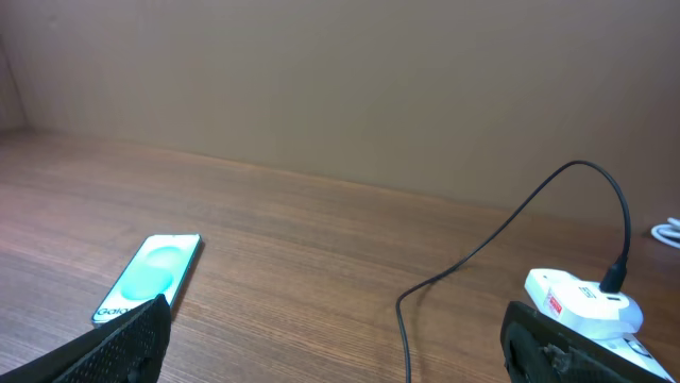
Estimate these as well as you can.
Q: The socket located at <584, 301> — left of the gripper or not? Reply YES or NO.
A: NO
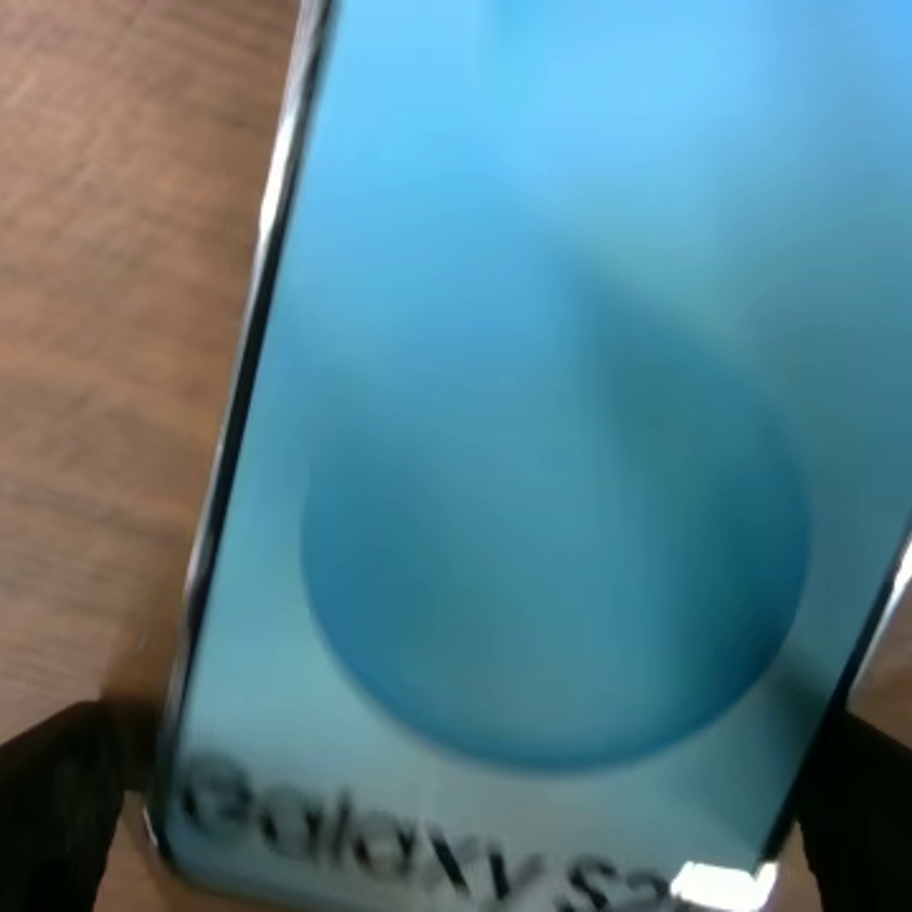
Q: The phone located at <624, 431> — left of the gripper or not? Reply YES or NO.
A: NO
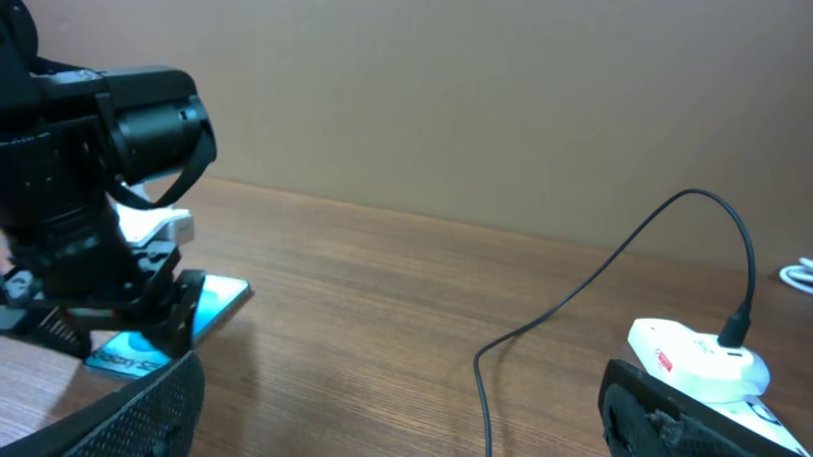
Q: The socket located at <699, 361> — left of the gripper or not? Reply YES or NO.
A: NO
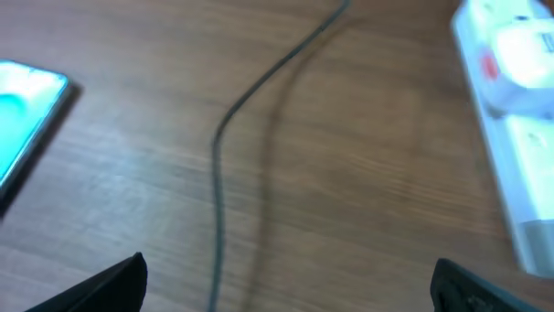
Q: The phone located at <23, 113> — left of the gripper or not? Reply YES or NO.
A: YES
